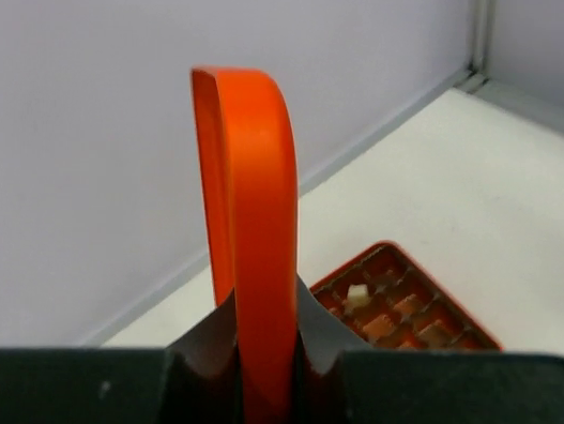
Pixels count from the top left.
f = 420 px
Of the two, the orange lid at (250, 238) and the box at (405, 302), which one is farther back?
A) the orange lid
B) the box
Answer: B) the box
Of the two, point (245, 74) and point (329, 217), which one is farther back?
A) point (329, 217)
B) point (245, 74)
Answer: A) point (329, 217)
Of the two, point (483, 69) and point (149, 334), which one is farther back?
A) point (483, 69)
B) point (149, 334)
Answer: A) point (483, 69)
